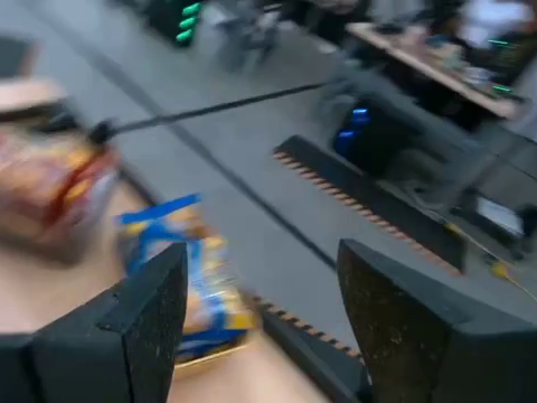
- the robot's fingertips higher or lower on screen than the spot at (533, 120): lower
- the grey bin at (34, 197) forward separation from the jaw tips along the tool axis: 0.34 meters
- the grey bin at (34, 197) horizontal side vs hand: left
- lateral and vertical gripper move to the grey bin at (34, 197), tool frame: 0.26 meters left and 0.10 meters down
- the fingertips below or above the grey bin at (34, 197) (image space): below
